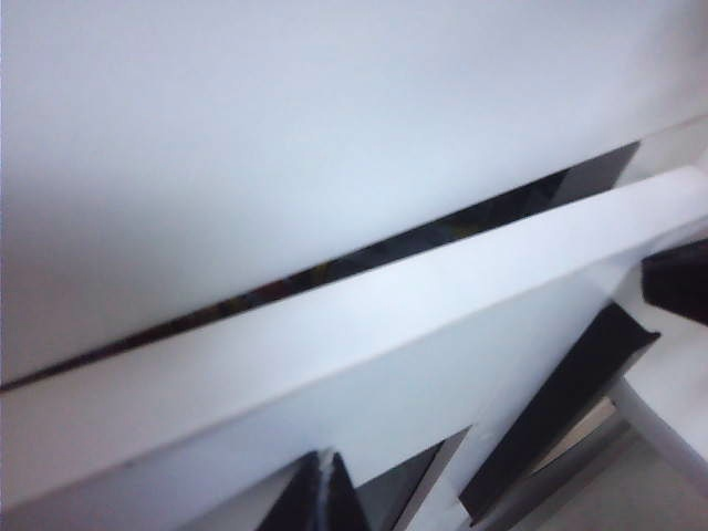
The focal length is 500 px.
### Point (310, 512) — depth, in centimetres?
7.9

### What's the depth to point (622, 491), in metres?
0.595

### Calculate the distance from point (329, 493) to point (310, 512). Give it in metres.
0.005

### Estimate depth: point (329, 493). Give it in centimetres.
8.2

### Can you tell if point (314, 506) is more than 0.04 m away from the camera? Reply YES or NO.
YES

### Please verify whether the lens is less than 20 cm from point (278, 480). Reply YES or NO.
YES

